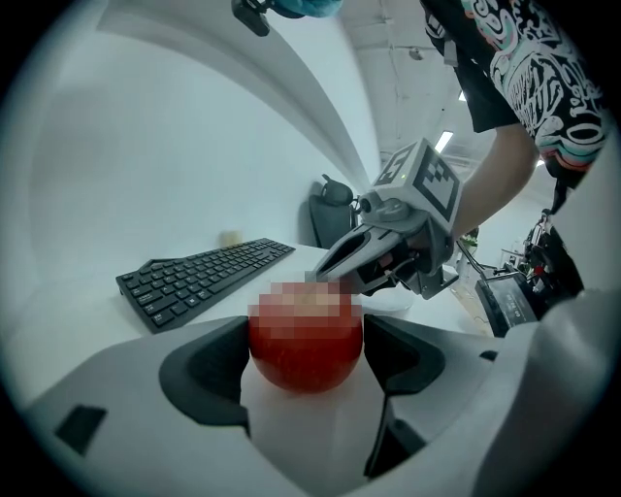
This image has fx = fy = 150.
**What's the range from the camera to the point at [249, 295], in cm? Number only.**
21.9

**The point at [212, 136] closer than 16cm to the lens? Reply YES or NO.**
NO

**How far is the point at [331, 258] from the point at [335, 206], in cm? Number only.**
88.4

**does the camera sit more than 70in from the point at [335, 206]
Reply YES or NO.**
NO

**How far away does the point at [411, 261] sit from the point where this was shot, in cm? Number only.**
12.8

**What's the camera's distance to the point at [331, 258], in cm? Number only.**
16.8

